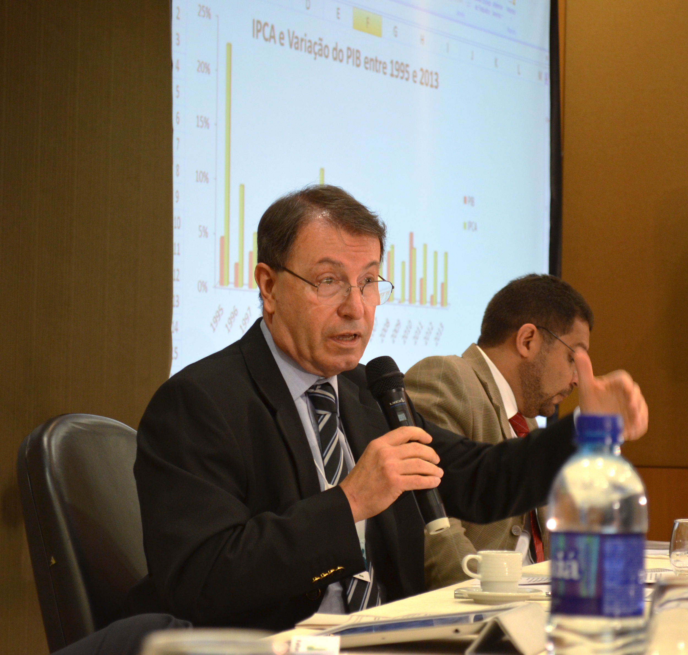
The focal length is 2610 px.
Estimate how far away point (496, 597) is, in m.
3.227
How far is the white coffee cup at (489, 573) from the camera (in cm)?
327.9
